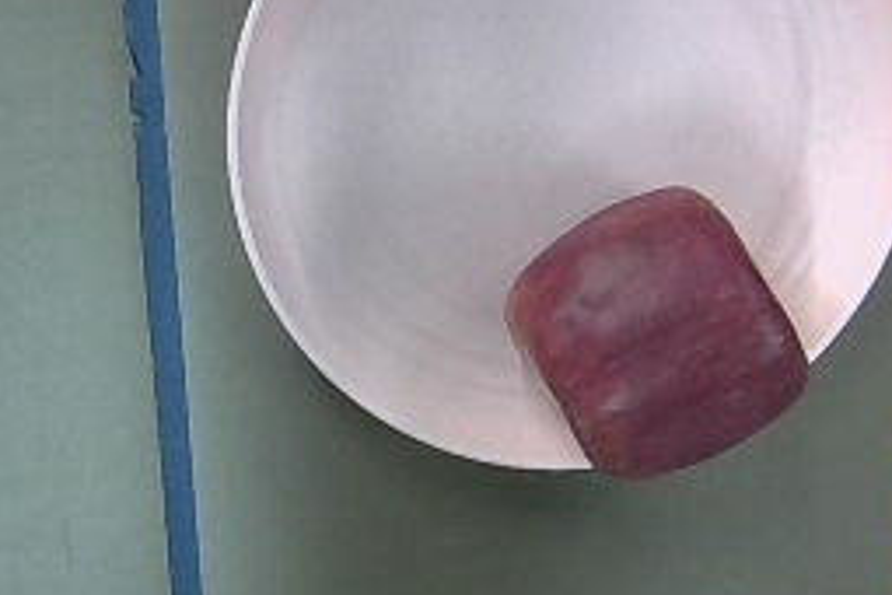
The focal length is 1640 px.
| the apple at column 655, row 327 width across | 6.3 centimeters |
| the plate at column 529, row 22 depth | 47.4 centimeters |
